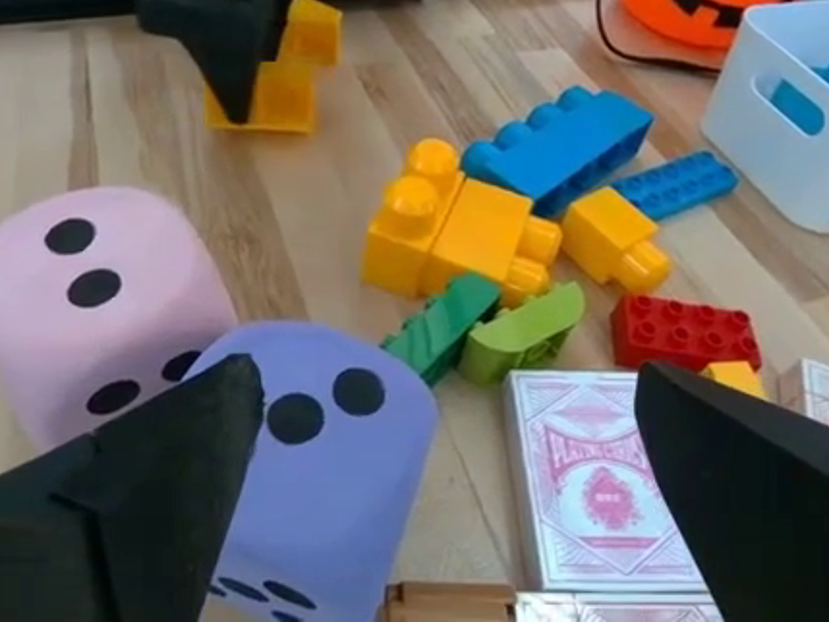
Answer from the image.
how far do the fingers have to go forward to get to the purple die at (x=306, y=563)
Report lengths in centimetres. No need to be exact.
3 centimetres
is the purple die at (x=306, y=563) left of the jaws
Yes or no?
yes
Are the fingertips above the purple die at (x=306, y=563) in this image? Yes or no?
yes
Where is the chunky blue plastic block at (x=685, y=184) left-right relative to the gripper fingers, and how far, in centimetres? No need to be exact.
right 17 centimetres
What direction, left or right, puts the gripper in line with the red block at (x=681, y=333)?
right
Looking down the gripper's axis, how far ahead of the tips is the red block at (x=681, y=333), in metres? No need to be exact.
0.18 metres
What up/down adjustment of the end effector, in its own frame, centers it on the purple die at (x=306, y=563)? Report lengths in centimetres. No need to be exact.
down 7 centimetres
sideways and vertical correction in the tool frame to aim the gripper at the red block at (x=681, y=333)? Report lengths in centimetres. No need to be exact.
right 13 centimetres; down 7 centimetres
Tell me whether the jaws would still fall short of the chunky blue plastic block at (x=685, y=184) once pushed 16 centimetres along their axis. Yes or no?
yes
